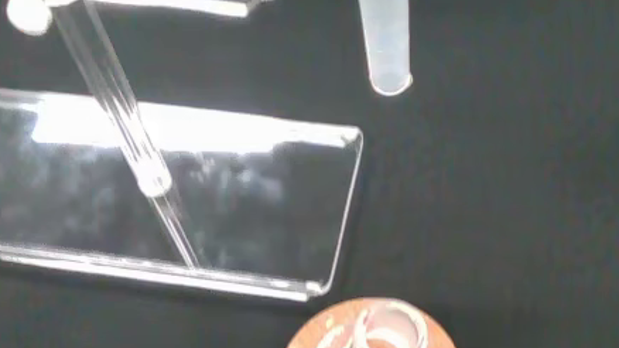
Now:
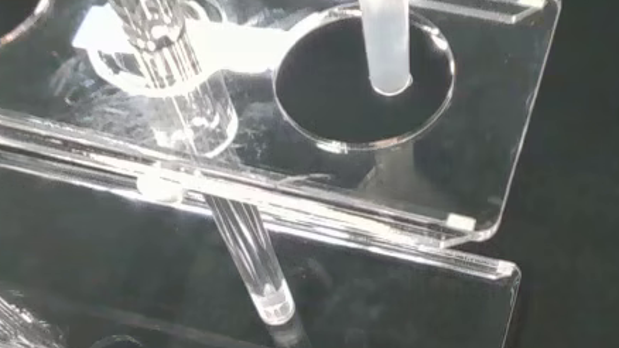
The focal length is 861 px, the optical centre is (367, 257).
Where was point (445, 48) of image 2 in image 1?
out of view
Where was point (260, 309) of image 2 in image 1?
[140, 181]
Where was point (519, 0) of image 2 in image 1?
out of view
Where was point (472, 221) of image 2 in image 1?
out of view
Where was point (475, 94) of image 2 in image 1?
out of view
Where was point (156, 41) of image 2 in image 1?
out of view
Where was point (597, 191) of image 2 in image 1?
[425, 68]
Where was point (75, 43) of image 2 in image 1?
out of view
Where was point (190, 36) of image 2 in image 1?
out of view
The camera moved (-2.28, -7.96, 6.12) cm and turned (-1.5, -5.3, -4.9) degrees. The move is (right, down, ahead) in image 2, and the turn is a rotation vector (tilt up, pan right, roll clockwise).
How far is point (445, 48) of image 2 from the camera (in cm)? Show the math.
Match in image 1: out of view, so can't triangulate
Depth by eye ≈ 21.0 cm
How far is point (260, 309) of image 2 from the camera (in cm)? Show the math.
Match in image 1: (140, 181)
Lens distortion: small
With the camera's turn undone = (140, 181) rotated by (1.5, 5.3, 4.9) degrees = (231, 144)
Parallax in y = 144 - 309 = -165 px
Pixels from centre = 144 - 257 = -113 px
Depth = (focal length · move down - pixels from centre · move ahead) / parallax = (861 · (-7.96) - (-113) · 6.12) / (-165) = (-6853.56 - (-691.56)) / (-165) = -6162 / (-165) = 37.3 cm
